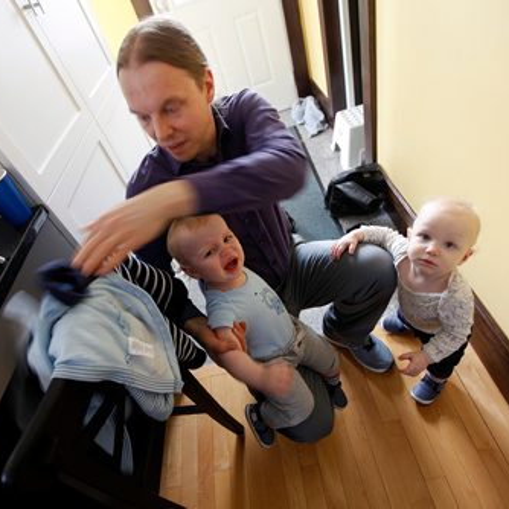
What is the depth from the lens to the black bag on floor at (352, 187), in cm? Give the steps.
Edge pixels: (325, 191), (387, 192)
Actual span across the view: about 29.1 cm
Apparent span = sqrt((387 - 325)^2 + (192 - 191)^2) = 62 px
Focal length: about 360 px
Depth = focal length * actual span / apparent span = 360 * 29.1 / 62 = 169.0 cm
